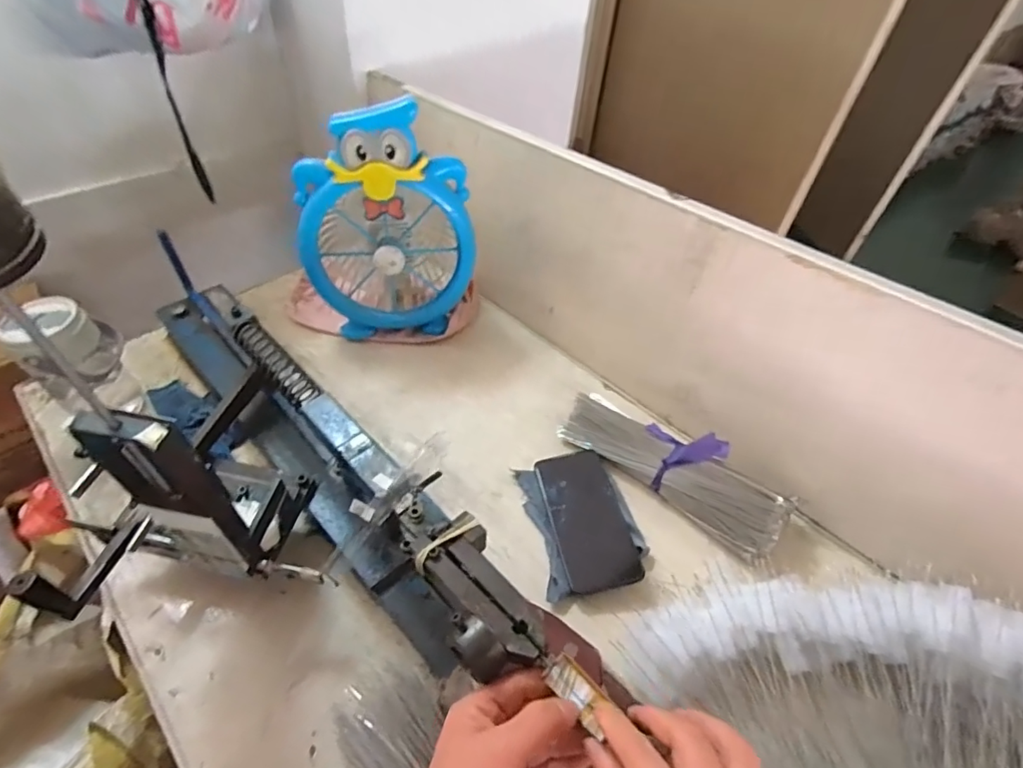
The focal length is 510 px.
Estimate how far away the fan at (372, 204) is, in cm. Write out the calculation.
Edge pixels: (393, 98), (392, 342)
Real size ≈ 33.1 cm
Size in pixels = √((393 − 392)² + (342 − 98)²) = 244 px
Distance from the camera = focal length × real size / size in pixels = 510 × 33.1 / 244 = 69.2 cm
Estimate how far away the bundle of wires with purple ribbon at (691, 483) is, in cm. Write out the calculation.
Edge pixels: (573, 408), (779, 538)
Real size ≈ 27.8 cm
Size in pixels = √((779 − 573)² + (538 − 408)²) = 244 px
Distance from the camera = focal length × real size / size in pixels = 510 × 27.8 / 244 = 58.1 cm
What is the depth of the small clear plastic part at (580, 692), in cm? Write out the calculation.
Edge pixels: (543, 669), (604, 741)
Real size ≈ 6.0 cm
Size in pixels = √((604 − 543)² + (741 − 669)²) = 94 px
Distance from the camera = focal length × real size / size in pixels = 510 × 6.0 / 94 = 32.6 cm
